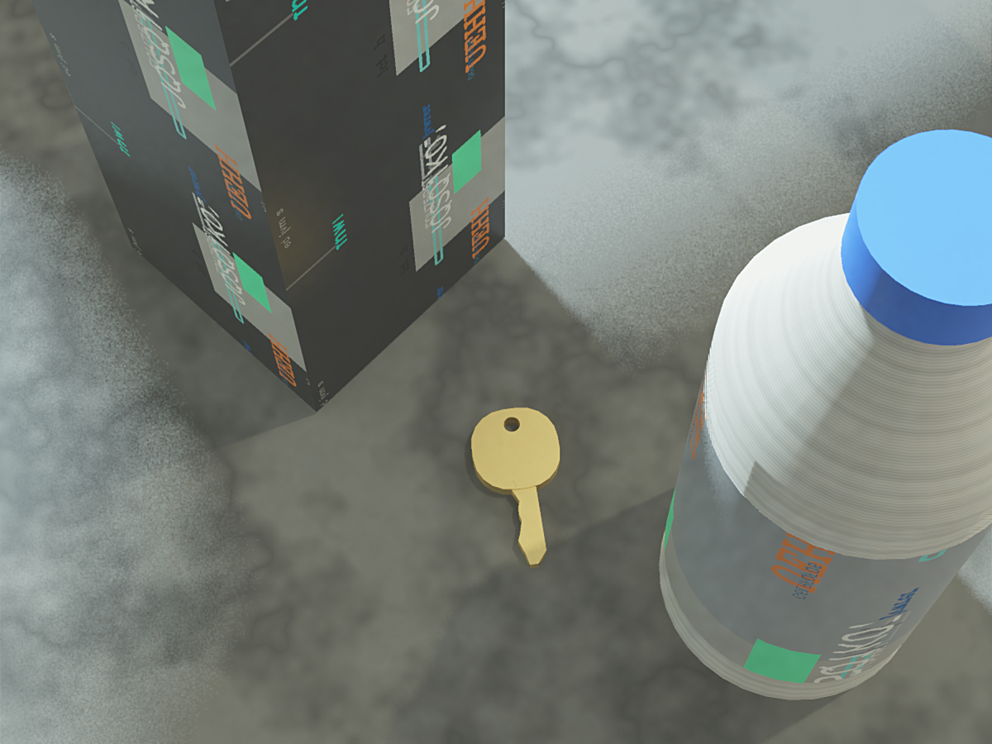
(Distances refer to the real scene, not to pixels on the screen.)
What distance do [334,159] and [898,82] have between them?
0.190 meters

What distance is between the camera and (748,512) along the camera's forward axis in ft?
0.990

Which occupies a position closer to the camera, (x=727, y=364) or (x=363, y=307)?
(x=727, y=364)

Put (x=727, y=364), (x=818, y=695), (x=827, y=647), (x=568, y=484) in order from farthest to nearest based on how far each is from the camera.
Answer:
(x=568, y=484) → (x=818, y=695) → (x=827, y=647) → (x=727, y=364)

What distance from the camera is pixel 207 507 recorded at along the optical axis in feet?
1.322

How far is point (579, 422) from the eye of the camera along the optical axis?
41.2 centimetres

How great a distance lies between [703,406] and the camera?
12.10 inches

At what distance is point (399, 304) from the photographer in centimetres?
40.9

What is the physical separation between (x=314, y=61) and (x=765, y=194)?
172mm

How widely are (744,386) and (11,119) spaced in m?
0.251

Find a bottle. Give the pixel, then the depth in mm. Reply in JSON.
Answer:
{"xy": [841, 431], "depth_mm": 271}

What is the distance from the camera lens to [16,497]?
0.404 meters

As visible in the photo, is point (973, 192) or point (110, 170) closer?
point (973, 192)

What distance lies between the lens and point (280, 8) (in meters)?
0.283

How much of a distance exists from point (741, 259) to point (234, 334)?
0.430ft

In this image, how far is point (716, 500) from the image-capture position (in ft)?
1.030

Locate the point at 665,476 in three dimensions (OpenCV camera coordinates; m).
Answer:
(0.041, 0.025, 0.406)

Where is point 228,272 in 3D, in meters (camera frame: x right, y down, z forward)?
(-0.061, -0.023, 0.380)
